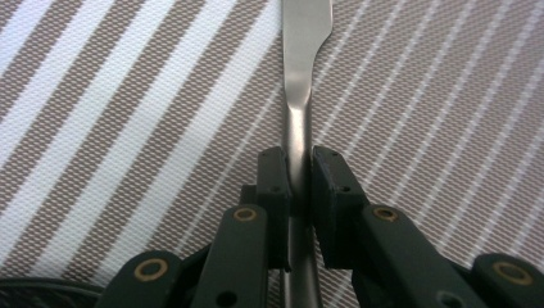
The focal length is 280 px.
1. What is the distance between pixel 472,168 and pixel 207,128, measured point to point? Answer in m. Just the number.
0.110
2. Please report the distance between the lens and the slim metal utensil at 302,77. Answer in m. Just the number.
0.107
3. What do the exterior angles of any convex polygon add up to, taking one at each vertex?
They always add up to 360 degrees.
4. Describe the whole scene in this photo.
A black robotic gripper with brass-coloured rings at its joints has its jaws on either side of a slim silver utensil that looks like a table knife. Beneath them is a woven surface with diagonal stripes in white and greyish brown. A dark cable or cord is partly visible in the bottom left corner.
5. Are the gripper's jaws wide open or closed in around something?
Closed in around something
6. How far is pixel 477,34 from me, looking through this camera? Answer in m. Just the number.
0.118
